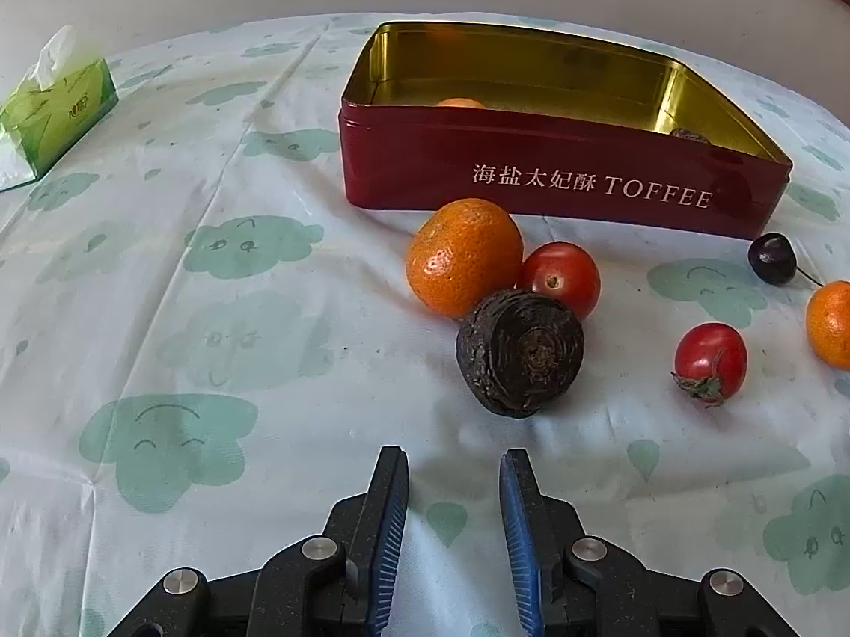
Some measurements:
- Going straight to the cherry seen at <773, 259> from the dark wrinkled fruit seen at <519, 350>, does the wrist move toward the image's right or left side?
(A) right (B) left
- A
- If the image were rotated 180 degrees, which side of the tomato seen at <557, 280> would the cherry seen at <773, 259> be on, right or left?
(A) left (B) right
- A
